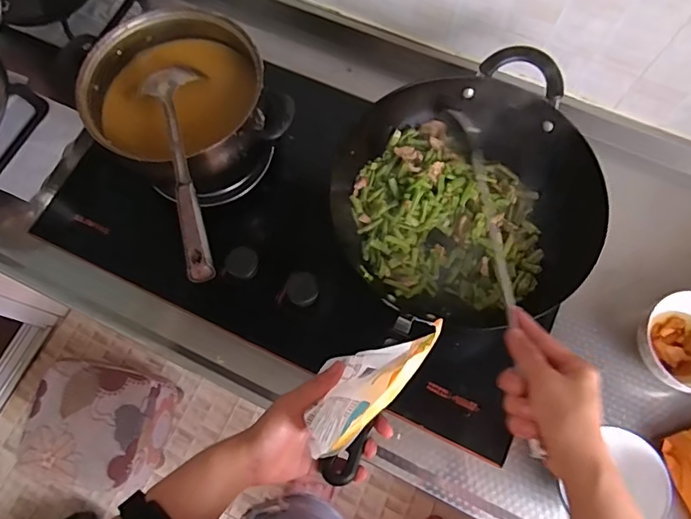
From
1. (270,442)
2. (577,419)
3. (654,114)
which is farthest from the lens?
(654,114)

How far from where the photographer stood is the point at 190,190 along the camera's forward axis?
552 mm

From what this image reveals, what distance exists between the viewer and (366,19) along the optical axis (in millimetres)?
822

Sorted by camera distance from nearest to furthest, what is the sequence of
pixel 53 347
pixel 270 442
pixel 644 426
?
pixel 270 442 → pixel 644 426 → pixel 53 347

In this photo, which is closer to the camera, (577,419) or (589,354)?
(577,419)

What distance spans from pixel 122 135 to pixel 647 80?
709 mm

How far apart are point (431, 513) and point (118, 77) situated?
121.2cm

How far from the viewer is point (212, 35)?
2.386ft

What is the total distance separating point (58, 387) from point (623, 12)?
122.7 centimetres

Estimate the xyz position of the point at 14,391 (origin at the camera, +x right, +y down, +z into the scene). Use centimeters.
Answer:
(-88.3, 35.1, 132.6)

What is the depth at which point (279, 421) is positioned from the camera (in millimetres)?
465

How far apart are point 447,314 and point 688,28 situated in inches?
17.26

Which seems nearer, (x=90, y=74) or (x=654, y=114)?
(x=90, y=74)

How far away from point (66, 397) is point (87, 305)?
0.691ft

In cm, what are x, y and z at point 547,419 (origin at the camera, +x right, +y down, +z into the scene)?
(16.0, 12.8, 40.9)

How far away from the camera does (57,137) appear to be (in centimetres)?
83.3

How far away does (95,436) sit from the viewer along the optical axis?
1.08 metres

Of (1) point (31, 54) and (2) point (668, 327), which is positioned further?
(1) point (31, 54)

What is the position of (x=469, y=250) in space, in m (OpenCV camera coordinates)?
(0.160, -0.012, 0.659)

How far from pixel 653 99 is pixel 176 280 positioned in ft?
2.73

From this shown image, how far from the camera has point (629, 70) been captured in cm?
68.4

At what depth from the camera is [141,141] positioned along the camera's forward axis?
0.66 meters

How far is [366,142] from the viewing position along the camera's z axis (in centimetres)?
64.2
